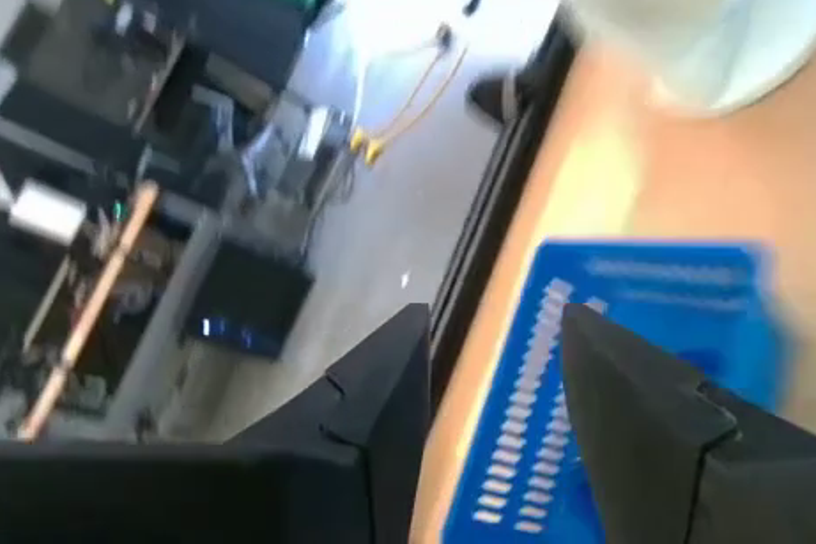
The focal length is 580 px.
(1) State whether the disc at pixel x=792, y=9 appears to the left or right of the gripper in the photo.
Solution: right
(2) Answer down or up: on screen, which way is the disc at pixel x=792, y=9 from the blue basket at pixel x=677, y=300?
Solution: up
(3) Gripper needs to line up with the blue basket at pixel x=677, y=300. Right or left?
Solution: right
